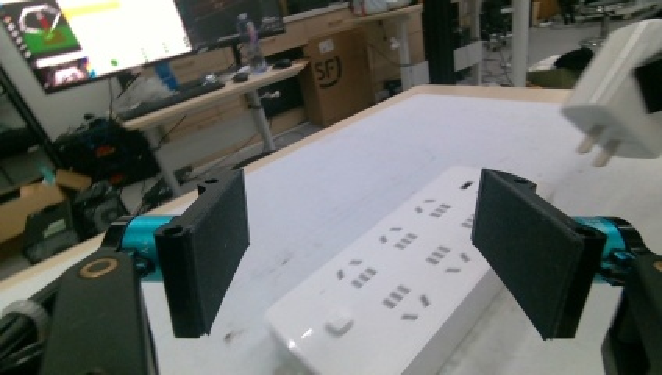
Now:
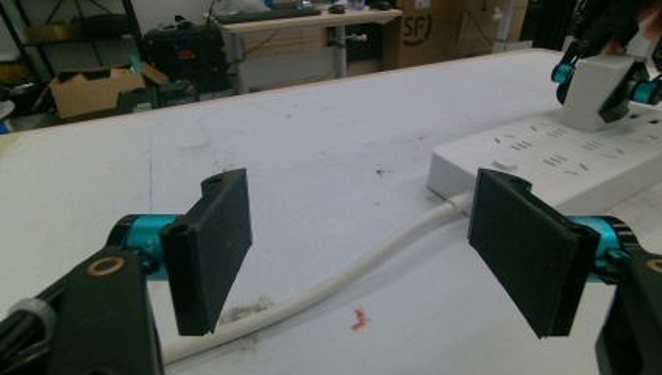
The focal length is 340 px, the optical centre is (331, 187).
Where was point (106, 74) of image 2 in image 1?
[17, 194]
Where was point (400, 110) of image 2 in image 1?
[271, 218]
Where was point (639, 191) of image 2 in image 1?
[501, 289]
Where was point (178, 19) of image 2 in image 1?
[88, 118]
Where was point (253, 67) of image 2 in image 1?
[177, 148]
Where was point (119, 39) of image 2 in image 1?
[25, 154]
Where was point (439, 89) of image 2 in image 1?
[316, 175]
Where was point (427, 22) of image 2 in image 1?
[335, 63]
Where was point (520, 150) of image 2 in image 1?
[361, 287]
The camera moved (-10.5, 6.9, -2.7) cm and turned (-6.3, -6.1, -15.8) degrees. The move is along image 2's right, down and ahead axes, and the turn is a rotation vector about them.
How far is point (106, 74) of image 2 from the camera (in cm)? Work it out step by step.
In image 1: (17, 194)
Lens distortion: small
Corrected for the turn = (17, 194) rotated by (6.3, 6.1, 15.8) degrees = (87, 83)
Parallax in x = 87 - 106 = -19 px
Pixels from centre = 87 - 331 = -244 px
Depth = (focal length * move right - pixels from centre * move ahead) / parallax = (340 * (-10.5) - (-244) * (-2.7)) / (-19) = (-3570 - 658.8) / (-19) = -4228.8 / (-19) = 222.6 cm
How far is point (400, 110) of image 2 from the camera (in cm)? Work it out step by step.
In image 1: (271, 218)
Lens distortion: small
Corrected for the turn = (271, 218) rotated by (6.3, 6.1, 15.8) degrees = (306, 168)
Parallax in x = 306 - 400 = -94 px
Pixels from centre = 306 - 331 = -25 px
Depth = (focal length * move right - pixels from centre * move ahead) / parallax = (340 * (-10.5) - (-25) * (-2.7)) / (-94) = (-3570 - 67.5) / (-94) = -3637.5 / (-94) = 38.7 cm
